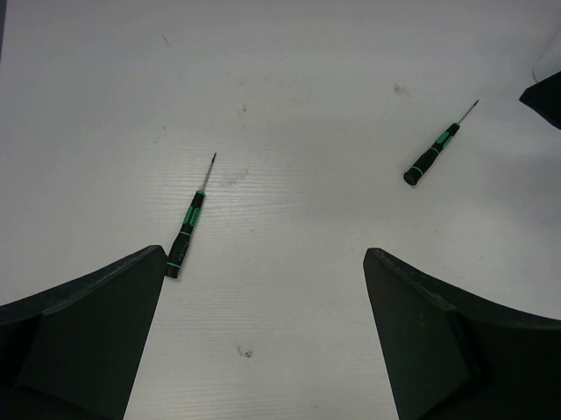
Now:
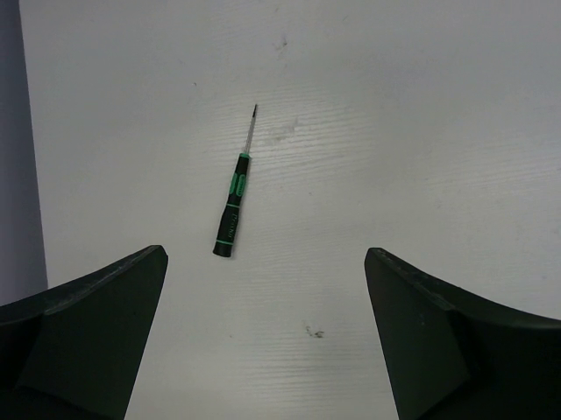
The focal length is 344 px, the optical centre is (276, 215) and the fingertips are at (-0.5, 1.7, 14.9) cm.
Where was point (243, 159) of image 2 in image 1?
[199, 195]
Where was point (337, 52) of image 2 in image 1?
[286, 123]
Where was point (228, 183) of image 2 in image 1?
[182, 214]
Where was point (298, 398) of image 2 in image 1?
[224, 415]
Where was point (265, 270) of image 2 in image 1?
[206, 293]
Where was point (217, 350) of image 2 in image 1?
[152, 367]
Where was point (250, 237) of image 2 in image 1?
[196, 263]
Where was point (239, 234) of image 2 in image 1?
[187, 260]
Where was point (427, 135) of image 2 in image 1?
[348, 194]
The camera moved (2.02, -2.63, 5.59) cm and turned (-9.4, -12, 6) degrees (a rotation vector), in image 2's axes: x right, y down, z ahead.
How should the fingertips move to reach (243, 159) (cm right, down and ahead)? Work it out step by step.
Same point in image 1: (199, 195)
Lens distortion: small
Corrected for the turn = (199, 195) rotated by (9.4, 12, -6) degrees = (267, 143)
Parallax in x = 267 - 243 = 24 px
Pixels from centre = 267 - 276 = -9 px
Depth = (focal length * move right - pixels from centre * move ahead) / parallax = (344 * 2.02 - (-9) * 5.59) / 24 = (694.88 - (-50.31)) / 24 = 745.19 / 24 = 31.0 cm
Right of the camera = (x - centre x) * depth / focal length = (243 - 276) * 31.0 / 344 = -3.0 cm
Down from the camera = (y - centre y) * depth / focal length = (159 - 215) * 31.0 / 344 = -5.0 cm
From the fingertips = (right, down, depth) - fingertips = (-3.0, -5.0, 31.0) - (-0.5, 1.7, 14.9) = (-2.5, -6.7, 16.1) cm
Would closing now pinch that exact spot? no
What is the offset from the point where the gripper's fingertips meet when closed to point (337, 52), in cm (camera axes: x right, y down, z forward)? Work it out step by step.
Same point in image 1: (286, 123)
Lens distortion: small, but the point shifts too little to triangulate reliably
Depth by eye ~ 31.0 cm
Right of the camera ~ 5.6 cm
Down from the camera ~ -14.9 cm
From the fingertips = (right, down, depth) - fingertips = (5.6, -14.9, 31.0) - (-0.5, 1.7, 14.9) = (6.1, -16.6, 16.1) cm
Would closing now pinch that exact spot? no
